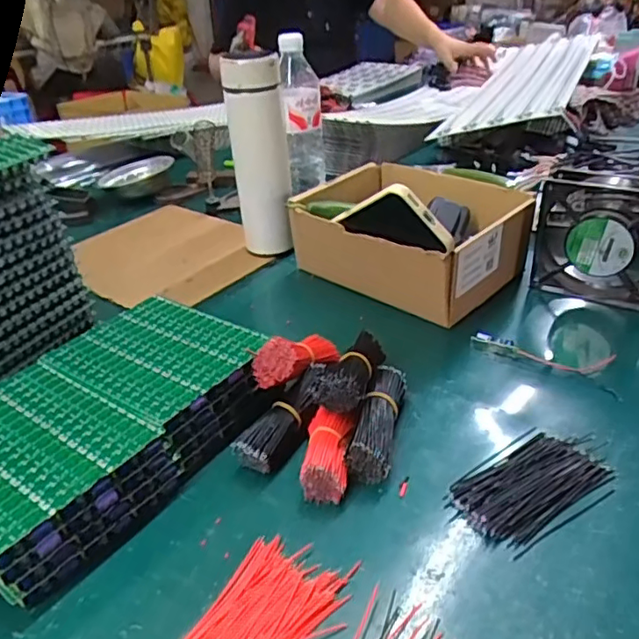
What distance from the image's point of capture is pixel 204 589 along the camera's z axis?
13.48 inches

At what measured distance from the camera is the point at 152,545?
0.37 metres

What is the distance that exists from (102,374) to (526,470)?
31.8 centimetres

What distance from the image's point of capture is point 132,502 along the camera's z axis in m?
0.38

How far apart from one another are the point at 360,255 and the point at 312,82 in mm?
316

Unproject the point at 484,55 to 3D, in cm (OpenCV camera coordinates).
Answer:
(40.1, -64.0, 141.5)

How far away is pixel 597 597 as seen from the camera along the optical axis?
32.3 centimetres

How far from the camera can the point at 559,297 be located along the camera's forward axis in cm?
60.4

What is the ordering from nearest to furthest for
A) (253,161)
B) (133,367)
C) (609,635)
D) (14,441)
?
(609,635) < (14,441) < (133,367) < (253,161)

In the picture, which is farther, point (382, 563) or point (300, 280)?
point (300, 280)

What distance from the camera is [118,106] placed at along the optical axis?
2519 mm

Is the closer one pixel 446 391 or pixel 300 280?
pixel 446 391

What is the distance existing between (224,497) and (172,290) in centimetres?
32.1

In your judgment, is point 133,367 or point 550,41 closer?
point 133,367

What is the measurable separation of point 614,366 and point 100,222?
694mm

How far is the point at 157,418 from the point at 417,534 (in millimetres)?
189

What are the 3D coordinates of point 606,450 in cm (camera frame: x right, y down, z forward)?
(20.3, 9.3, 41.3)

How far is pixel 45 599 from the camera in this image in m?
0.34

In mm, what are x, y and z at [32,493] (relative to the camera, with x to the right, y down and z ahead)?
(-171, 104, 348)

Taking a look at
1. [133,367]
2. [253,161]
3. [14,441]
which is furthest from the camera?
[253,161]

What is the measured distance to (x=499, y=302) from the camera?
604mm

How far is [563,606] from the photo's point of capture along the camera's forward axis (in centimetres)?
32.0

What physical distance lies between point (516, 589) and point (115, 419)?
0.28 m
